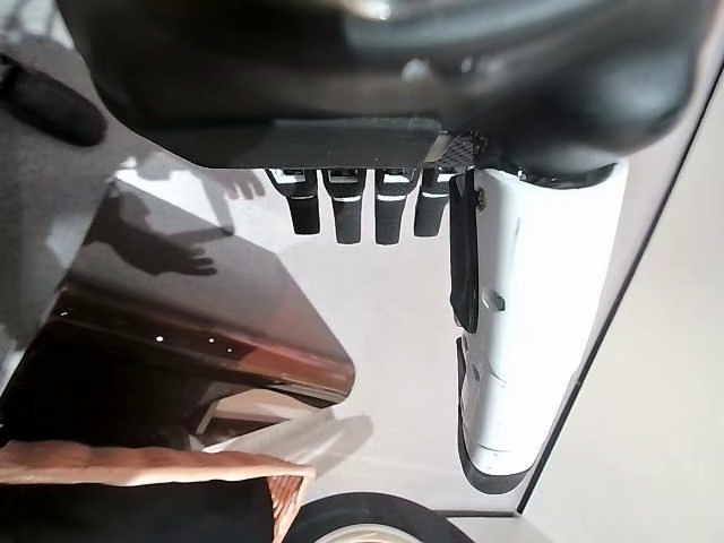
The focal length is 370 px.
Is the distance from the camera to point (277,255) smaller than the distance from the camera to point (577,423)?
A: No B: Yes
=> B
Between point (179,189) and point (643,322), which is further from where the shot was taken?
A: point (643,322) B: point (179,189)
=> A
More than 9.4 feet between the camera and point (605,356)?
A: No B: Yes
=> A
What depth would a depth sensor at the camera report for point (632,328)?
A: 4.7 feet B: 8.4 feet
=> A
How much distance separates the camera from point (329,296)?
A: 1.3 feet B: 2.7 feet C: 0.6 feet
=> B
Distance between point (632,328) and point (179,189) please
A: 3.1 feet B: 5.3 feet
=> B
